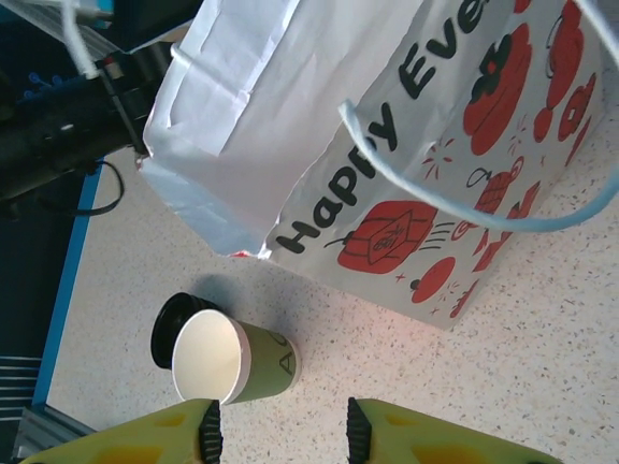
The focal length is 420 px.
Prompt: From which side should air be blown at the bag at pixel (481, 104) to move it toward the photo's middle, right or left?
Response: right

Prompt: If you cut the picture in two and binned the half with the part of the bag at pixel (481, 104), which half, left or right, did you bin?
Response: right

